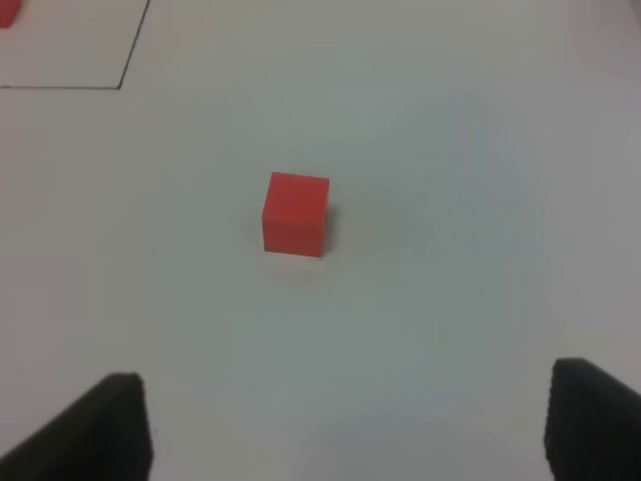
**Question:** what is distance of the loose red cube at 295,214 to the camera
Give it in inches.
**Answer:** 15.1 inches

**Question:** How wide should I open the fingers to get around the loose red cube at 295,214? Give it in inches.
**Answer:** 1.6 inches

